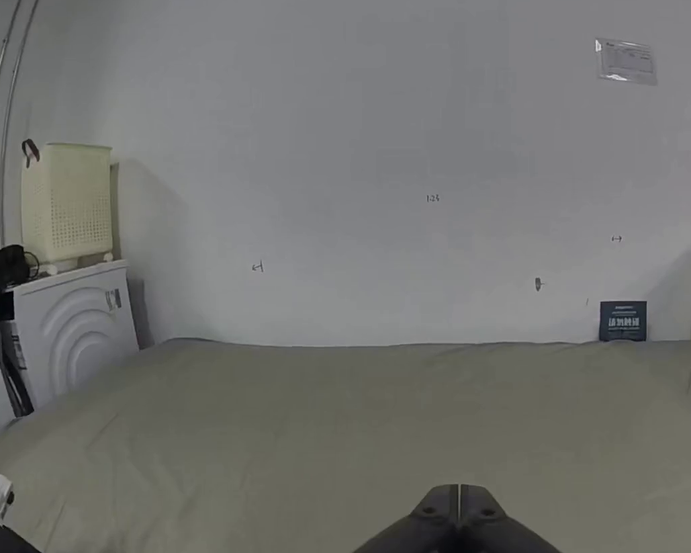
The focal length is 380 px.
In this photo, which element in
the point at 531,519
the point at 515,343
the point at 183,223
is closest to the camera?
the point at 531,519

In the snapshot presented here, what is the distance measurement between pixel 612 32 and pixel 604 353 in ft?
3.613

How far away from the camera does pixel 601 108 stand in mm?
971

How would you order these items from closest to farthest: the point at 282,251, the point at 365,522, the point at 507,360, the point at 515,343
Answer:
the point at 365,522
the point at 507,360
the point at 515,343
the point at 282,251

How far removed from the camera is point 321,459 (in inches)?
22.89

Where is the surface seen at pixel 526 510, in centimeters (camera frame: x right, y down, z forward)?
(21.5, 30.0, 38.4)

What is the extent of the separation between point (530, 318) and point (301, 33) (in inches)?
51.10

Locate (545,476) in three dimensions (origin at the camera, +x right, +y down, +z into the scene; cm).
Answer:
(27.4, 28.8, 44.1)

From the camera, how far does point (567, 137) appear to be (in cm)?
102.1

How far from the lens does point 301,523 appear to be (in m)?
0.435

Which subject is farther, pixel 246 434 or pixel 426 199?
pixel 426 199

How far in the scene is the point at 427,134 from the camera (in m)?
1.159

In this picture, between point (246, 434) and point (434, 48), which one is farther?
point (434, 48)

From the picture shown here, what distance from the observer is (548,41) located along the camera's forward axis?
99.7cm

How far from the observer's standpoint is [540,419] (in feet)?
1.977

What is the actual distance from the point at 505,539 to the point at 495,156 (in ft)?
3.948

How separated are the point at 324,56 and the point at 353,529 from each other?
4.454ft

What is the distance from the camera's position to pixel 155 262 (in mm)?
1560

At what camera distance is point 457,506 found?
0.272ft

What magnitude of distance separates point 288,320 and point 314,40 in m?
1.000

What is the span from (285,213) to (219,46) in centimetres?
77.0

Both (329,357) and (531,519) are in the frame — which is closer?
(531,519)

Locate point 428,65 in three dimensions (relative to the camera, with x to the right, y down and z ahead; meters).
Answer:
(0.226, -0.699, 1.130)
